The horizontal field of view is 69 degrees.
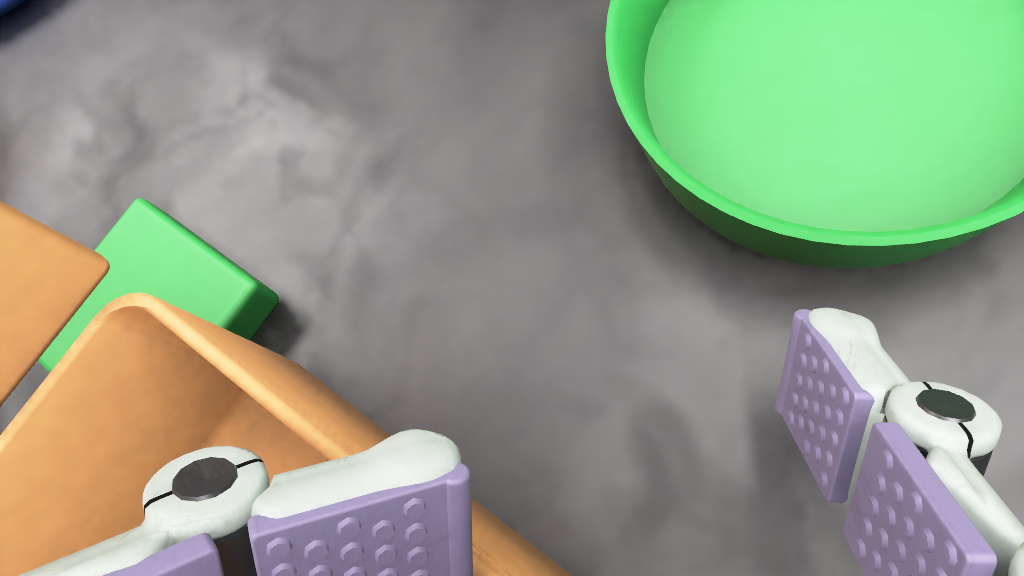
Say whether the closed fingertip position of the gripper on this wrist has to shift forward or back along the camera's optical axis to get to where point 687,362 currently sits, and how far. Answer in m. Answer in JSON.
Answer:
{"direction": "forward", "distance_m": 0.035}

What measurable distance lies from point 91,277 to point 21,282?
1.2 cm

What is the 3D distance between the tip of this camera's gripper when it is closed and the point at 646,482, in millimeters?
48

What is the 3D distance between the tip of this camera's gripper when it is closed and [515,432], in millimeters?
44

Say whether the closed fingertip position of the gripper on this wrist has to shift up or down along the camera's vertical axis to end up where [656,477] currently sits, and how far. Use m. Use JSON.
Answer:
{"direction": "down", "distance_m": 0.028}

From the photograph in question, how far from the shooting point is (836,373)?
4.73 inches

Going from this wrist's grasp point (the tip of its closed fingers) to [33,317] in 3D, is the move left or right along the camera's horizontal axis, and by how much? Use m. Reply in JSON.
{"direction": "left", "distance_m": 0.094}

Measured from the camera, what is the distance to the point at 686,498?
16.5cm

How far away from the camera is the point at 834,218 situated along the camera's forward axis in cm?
16.8

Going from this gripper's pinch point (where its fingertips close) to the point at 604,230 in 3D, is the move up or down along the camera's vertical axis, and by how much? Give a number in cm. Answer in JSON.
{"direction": "up", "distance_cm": 3.0}

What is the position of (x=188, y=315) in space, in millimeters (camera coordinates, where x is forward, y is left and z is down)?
(148, 64, 5)

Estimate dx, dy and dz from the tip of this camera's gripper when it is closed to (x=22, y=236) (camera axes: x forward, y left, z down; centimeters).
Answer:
(-0.8, 9.1, -2.4)

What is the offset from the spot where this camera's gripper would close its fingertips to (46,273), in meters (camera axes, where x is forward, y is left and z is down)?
(-0.002, 0.091, -0.018)

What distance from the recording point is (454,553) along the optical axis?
0.101 m

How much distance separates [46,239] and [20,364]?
0.026 metres

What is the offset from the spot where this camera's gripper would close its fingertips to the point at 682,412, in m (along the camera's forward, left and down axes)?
(0.032, -0.034, 0.013)

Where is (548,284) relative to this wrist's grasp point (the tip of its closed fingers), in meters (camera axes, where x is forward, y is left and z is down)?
(0.050, -0.004, -0.016)

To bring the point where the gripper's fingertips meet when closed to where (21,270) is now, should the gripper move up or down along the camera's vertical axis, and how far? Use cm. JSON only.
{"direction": "up", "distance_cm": 1.8}

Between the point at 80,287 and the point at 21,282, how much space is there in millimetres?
10

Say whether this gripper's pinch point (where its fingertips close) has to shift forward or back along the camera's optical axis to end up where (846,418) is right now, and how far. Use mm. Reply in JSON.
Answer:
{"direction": "back", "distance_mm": 23}
